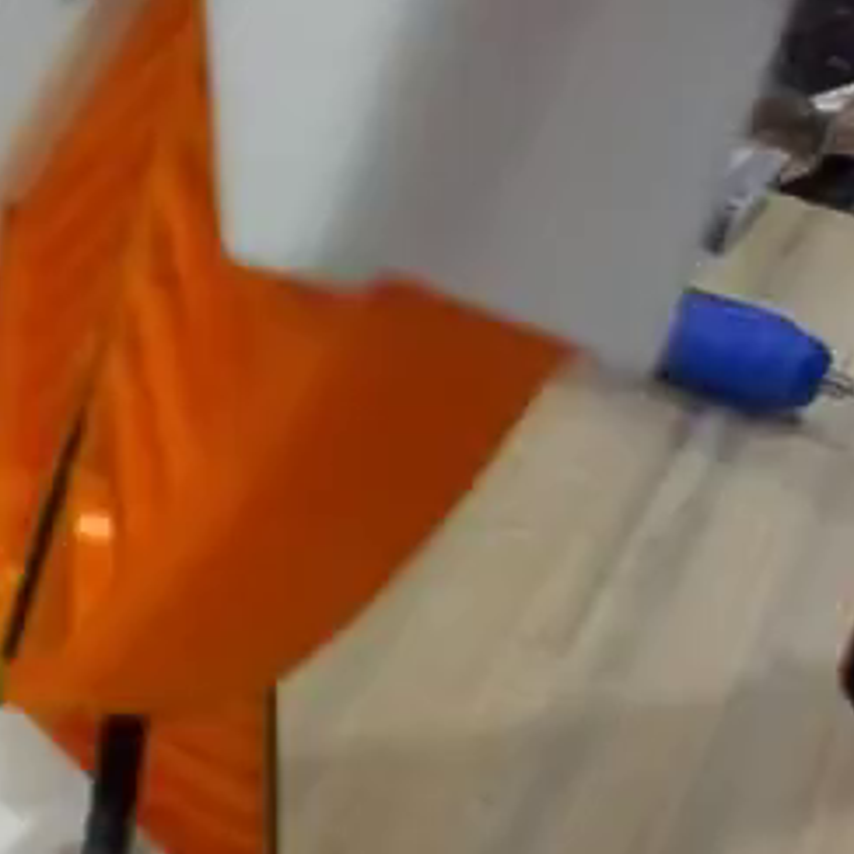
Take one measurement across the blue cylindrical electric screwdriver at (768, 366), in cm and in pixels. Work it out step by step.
Physical span ~ 4.3 cm
Edge pixels: (754, 411), (784, 321)
Span in pixels = sqrt((784 - 754)**2 + (411 - 321)**2) = 95 px
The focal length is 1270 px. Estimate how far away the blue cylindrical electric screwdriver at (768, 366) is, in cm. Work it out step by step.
Depth = focal length * physical span / span in pixels = 1270 * 4.3 / 95 = 57.5 cm
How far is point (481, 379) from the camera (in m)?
0.11
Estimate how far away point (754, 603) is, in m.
0.49
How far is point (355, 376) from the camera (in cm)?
11.0
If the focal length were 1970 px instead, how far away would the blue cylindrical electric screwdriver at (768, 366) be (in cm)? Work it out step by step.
Depth = focal length * physical span / span in pixels = 1970 * 4.3 / 95 = 89.2 cm
